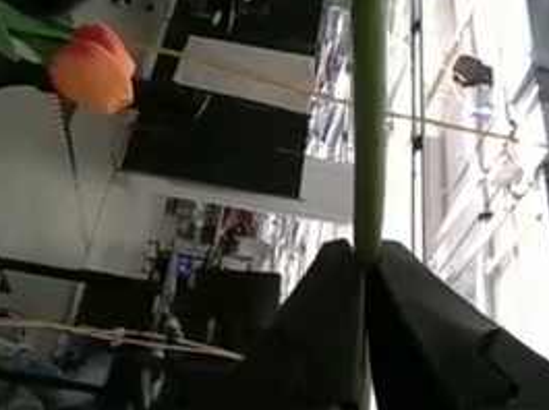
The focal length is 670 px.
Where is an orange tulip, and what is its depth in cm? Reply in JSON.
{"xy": [90, 69], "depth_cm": 37.1}
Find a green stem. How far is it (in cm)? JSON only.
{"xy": [365, 235], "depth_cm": 10.6}
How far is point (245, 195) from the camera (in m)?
5.699
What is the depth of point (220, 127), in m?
5.795
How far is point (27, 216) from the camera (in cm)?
387.3
